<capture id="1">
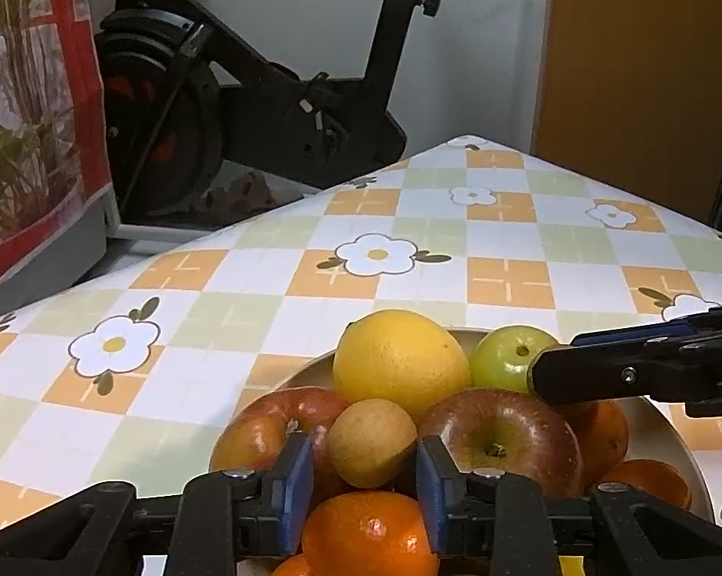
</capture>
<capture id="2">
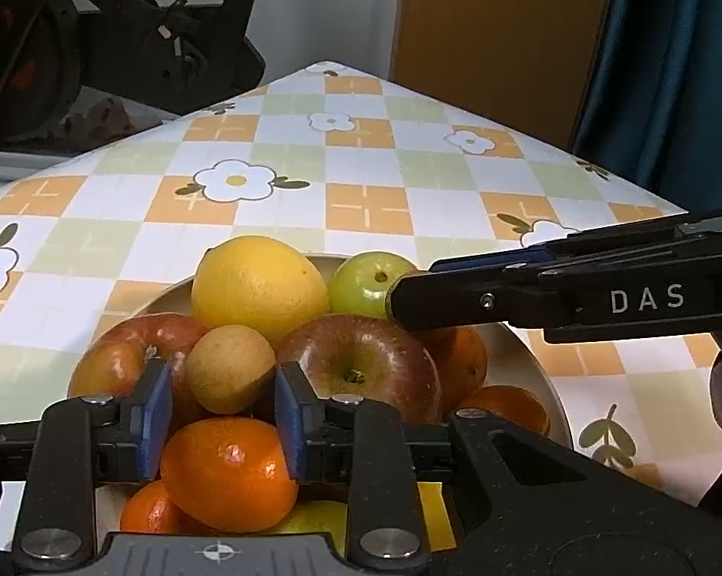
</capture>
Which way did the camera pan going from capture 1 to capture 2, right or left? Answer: Right
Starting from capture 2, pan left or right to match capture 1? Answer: Left
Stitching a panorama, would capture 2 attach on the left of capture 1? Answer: No
